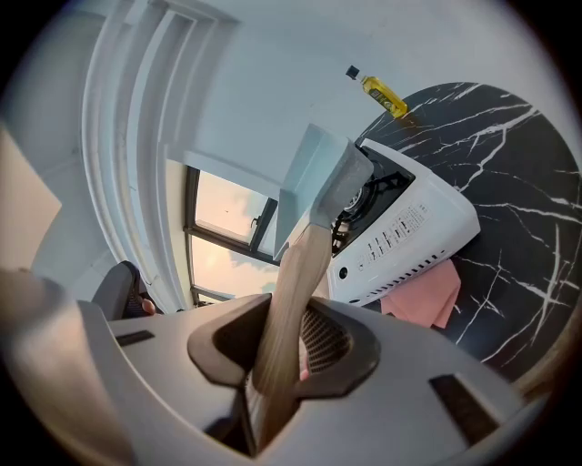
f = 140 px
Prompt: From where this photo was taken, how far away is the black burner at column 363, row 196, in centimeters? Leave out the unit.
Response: 26.1

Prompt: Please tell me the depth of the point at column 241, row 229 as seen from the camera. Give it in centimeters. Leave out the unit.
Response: 160.6

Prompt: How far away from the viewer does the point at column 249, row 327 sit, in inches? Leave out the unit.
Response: 3.0

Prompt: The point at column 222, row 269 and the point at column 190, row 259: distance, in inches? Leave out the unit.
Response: 21.6

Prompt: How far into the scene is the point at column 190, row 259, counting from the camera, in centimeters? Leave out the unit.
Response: 192.3

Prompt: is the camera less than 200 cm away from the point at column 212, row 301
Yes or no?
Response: No

